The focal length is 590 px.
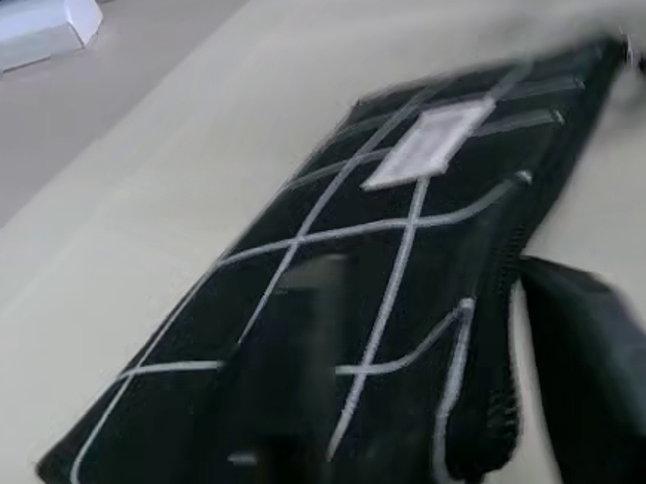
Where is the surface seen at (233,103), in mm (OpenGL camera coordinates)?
(-51, 81, -350)

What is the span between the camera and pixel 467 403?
8.4cm

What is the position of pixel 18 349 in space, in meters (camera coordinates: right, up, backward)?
(-0.110, -0.039, -0.224)

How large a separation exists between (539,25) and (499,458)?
0.293 meters

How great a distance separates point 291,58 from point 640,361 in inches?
13.77

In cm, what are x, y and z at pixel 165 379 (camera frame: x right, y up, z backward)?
(-3.4, -3.0, -13.3)

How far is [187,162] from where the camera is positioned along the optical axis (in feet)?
1.003

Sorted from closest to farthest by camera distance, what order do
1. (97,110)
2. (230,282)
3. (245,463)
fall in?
(245,463)
(230,282)
(97,110)

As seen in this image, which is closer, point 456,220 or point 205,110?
point 456,220

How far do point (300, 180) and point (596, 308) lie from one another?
125mm

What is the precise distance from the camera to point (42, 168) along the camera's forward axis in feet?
1.171

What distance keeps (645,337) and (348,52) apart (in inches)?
12.76

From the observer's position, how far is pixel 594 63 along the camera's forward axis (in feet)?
0.549

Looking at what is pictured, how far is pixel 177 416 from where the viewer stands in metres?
0.121

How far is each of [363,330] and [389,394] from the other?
0.015 metres

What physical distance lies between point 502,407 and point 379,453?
0.020 metres

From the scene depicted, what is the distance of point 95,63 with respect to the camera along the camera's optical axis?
506 millimetres

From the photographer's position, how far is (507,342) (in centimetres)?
9.2

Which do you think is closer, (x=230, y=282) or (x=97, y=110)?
(x=230, y=282)

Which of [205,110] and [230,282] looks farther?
[205,110]

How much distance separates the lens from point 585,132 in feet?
0.475

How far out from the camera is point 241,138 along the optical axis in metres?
0.310

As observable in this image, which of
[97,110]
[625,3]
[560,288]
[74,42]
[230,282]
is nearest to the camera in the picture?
[560,288]
